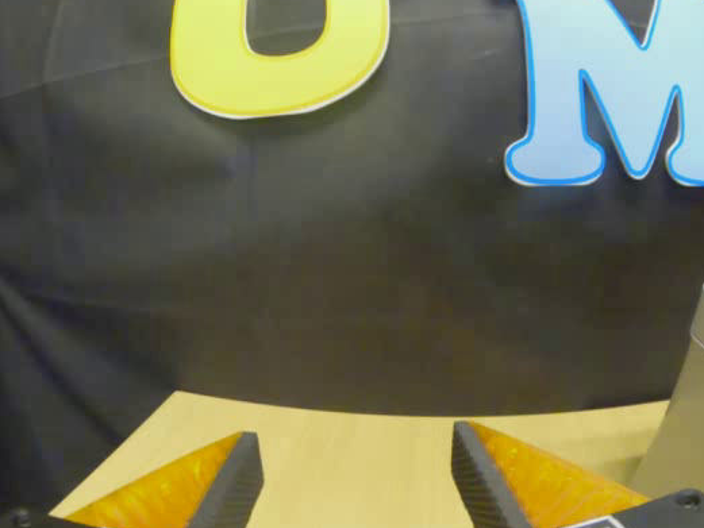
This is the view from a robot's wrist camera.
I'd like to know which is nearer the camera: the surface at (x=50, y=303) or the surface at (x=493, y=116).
The surface at (x=493, y=116)
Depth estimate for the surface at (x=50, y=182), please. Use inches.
22.6 in
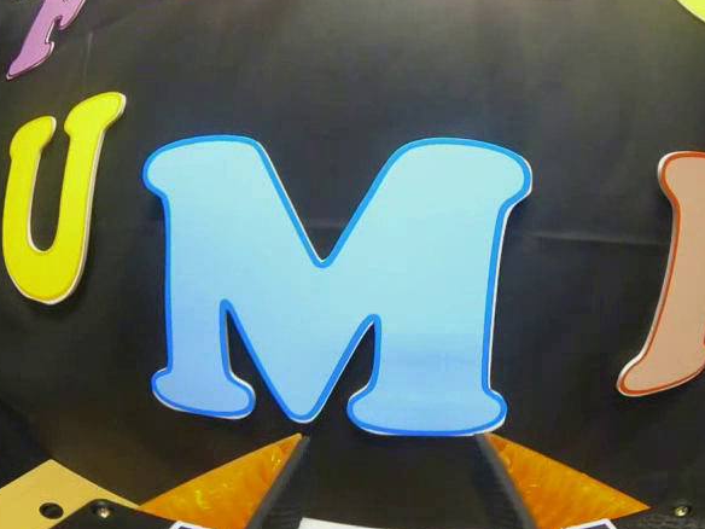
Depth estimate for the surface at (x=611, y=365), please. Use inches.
11.6 in
